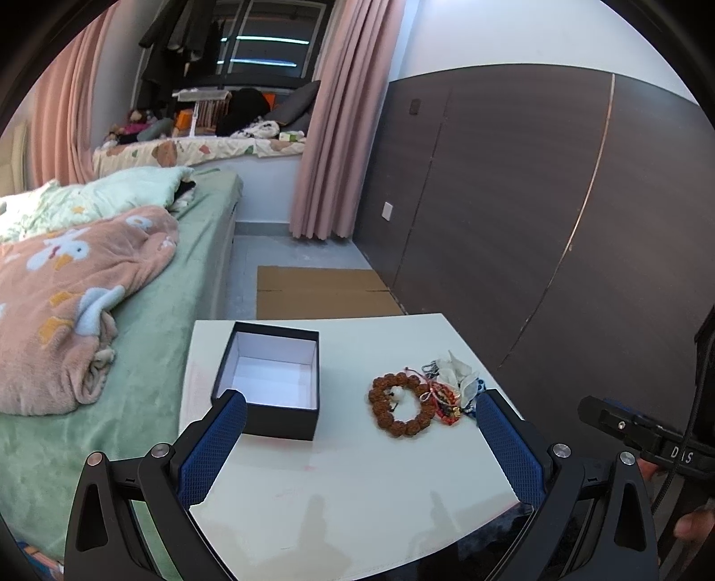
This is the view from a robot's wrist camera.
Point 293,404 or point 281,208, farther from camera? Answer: Point 281,208
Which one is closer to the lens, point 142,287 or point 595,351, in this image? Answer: Point 142,287
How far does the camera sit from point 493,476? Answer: ~25.5 cm
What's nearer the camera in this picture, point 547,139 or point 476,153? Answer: Point 547,139
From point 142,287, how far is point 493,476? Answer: ~62.4 cm
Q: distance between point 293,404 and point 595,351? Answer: ~65.9 cm
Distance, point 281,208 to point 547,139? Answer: ~155.7 cm
